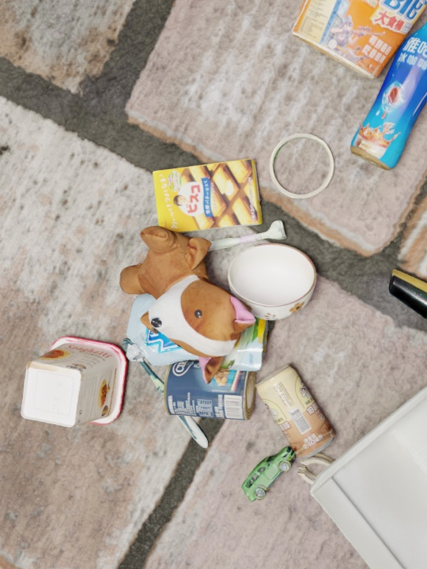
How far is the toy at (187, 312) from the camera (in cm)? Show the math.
Edges: (141, 231), (248, 328)
True size ≈ 18.1 cm
Size in the image = sqrt((248 - 141)^2 + (328 - 231)^2) = 144 px
Focal length ≈ 730 px
Depth = focal length * true size / size in the image = 730 * 18.1 / 144 = 91.8 cm
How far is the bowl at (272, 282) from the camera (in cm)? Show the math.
Edges: (227, 281), (316, 281)
True size ≈ 11.6 cm
Size in the image = 316 - 227 = 89 px
Depth = focal length * true size / size in the image = 730 * 11.6 / 89 = 95.1 cm
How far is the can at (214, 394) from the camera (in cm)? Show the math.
Edges: (165, 386), (255, 395)
True size ≈ 12.1 cm
Size in the image = sqrt((255 - 165)^2 + (395 - 386)^2) = 90 px
Depth = focal length * true size / size in the image = 730 * 12.1 / 90 = 98.1 cm
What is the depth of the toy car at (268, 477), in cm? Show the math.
Edges: (291, 447), (246, 496)
True size ≈ 8.9 cm
Size in the image = sqrt((291 - 246)^2 + (496 - 447)^2) = 67 px
Depth = focal length * true size / size in the image = 730 * 8.9 / 67 = 97.0 cm
